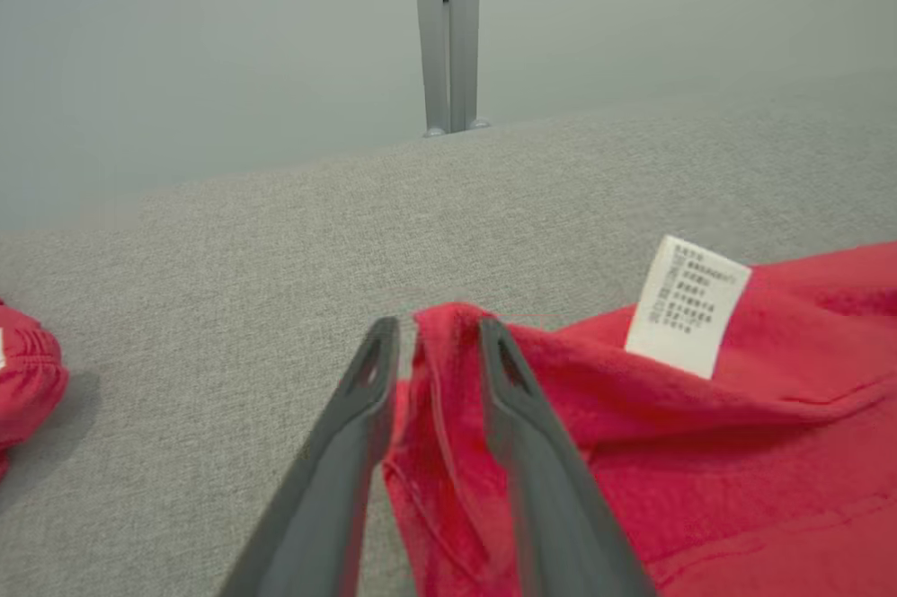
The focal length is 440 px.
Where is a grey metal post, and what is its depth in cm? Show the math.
Position in the image: (448, 63)
Endpoints: (422, 66), (477, 66)
Span in the image = 477 - 422 = 55 px
Real span ≈ 7.5 cm
Depth = focal length × real span / span in the image = 440 × 7.5 / 55 = 60.0 cm
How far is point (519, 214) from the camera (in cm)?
23.9
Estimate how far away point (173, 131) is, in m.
0.540
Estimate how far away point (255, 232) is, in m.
0.248
